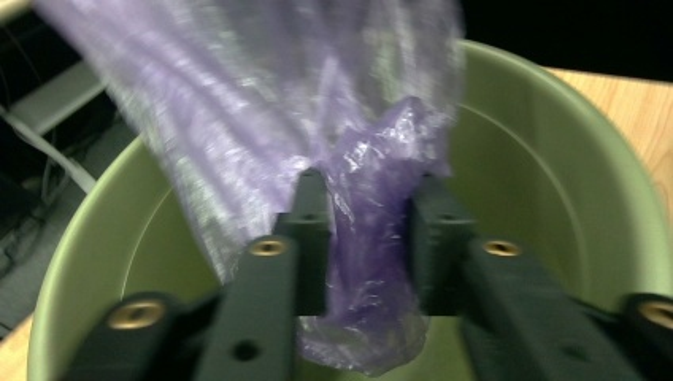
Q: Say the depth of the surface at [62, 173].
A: approx. 65.2 inches
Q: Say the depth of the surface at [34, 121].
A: approx. 57.9 inches
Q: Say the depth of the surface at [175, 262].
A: approx. 7.1 inches
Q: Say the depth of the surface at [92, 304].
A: approx. 5.4 inches
